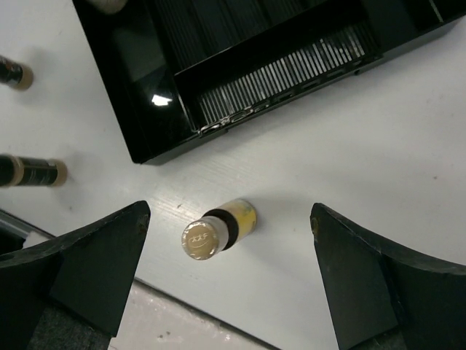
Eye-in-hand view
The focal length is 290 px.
Is the small bottle seen at (18, 170) still farther away than 26cm along the line the tool tip is pointing? (Y/N) -> N.
In order to align with the small bottle seen at (18, 170), should the arm translate left or right? -> Left.
Relative to my gripper, is the tan cap seen at (204, 238) on the left or the right? -> Left.
From the fingertips, how far forward (along the gripper axis) is the tan cap seen at (204, 238)? -> 1.1cm.
